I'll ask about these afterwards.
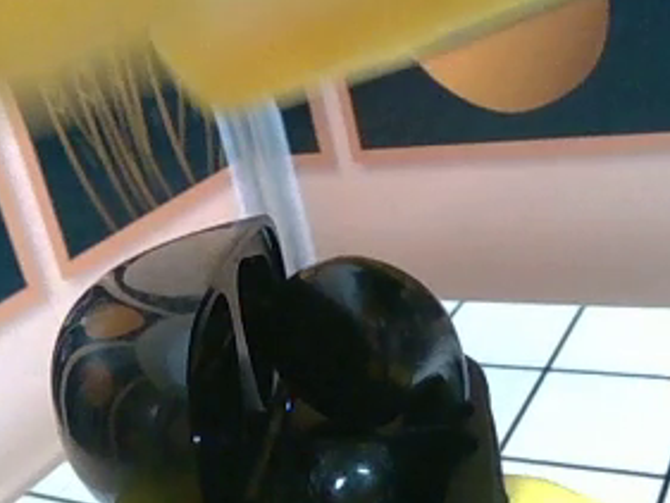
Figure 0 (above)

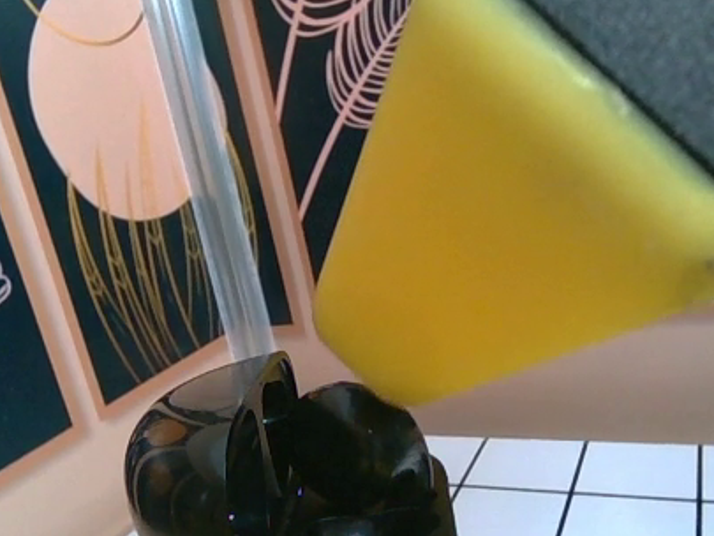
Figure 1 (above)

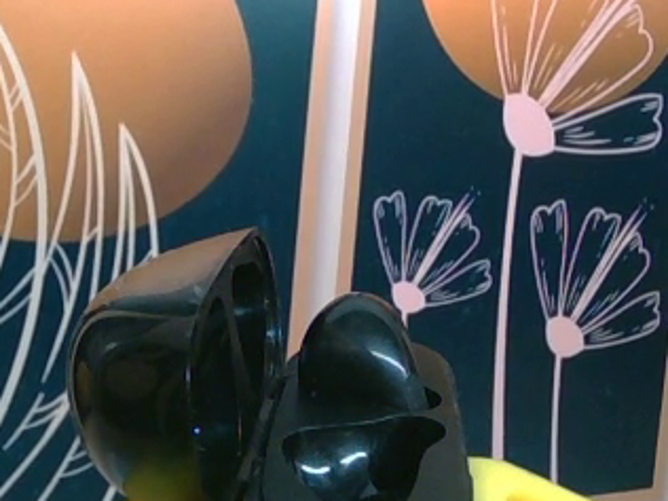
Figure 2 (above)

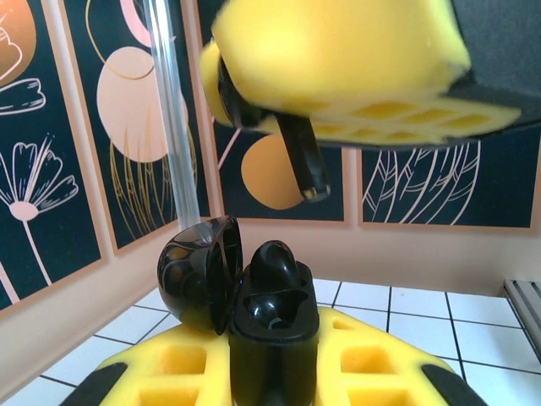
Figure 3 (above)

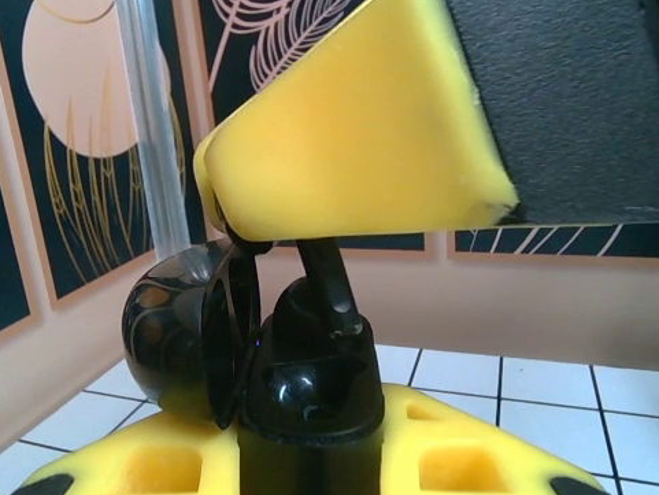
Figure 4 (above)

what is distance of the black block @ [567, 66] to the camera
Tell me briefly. Close to 0.069 m.
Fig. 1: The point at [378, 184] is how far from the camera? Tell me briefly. 0.061 m.
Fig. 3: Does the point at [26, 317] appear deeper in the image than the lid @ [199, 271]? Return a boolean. True
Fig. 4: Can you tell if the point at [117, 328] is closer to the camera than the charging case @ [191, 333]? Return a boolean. False
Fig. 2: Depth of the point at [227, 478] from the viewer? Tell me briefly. Roughly 0.076 m.
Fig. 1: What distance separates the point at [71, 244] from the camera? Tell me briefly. Roughly 0.678 m.
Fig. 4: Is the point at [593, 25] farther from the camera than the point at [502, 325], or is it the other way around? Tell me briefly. The point at [502, 325], by depth.
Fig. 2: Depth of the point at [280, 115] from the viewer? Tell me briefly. About 0.546 m.
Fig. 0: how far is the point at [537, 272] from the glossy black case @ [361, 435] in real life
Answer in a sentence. They're about 0.745 m apart.
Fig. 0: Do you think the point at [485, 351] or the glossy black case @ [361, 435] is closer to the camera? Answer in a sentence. The glossy black case @ [361, 435] is in front.
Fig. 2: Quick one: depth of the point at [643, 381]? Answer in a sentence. I'd say 0.710 m.
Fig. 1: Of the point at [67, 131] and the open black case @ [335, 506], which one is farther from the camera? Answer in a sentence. It would be the point at [67, 131].
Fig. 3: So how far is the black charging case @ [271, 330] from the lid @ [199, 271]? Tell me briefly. About 0.021 m apart.
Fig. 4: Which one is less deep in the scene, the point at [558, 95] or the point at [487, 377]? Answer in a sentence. The point at [558, 95] is closer to the camera.
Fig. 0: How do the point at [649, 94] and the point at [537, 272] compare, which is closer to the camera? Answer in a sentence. I'd say the point at [649, 94].
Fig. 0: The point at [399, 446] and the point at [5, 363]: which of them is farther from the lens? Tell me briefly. The point at [5, 363], by depth.
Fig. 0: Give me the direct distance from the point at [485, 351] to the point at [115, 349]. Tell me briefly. roughly 0.628 m
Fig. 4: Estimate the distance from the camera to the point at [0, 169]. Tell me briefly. Around 0.597 m.
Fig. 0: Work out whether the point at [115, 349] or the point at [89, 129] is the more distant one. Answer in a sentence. The point at [89, 129], it's more distant.
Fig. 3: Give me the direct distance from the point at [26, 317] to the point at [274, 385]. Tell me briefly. ~0.617 m
